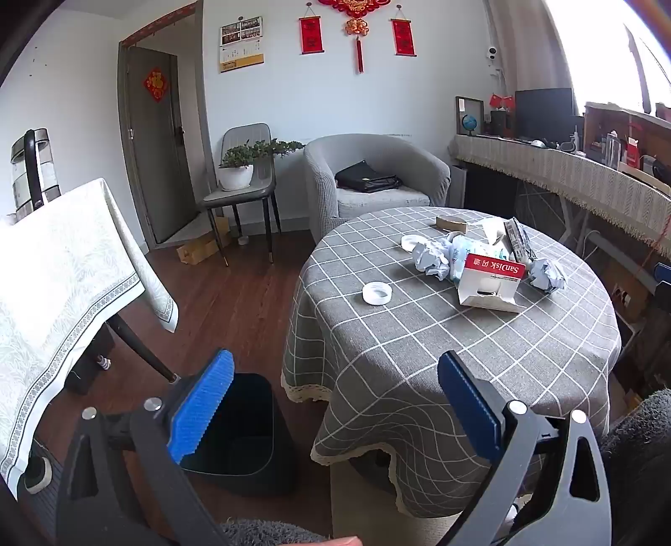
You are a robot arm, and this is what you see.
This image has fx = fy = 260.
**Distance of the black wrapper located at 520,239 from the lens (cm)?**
roughly 27.5 centimetres

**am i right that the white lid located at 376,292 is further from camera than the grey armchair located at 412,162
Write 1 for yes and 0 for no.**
0

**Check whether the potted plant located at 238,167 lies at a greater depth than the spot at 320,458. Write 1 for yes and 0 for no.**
1

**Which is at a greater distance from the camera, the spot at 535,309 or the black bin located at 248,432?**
the black bin located at 248,432

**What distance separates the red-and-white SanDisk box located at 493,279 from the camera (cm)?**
roughly 24.7 centimetres

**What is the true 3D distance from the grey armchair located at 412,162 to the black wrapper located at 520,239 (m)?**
roughly 1.182 metres

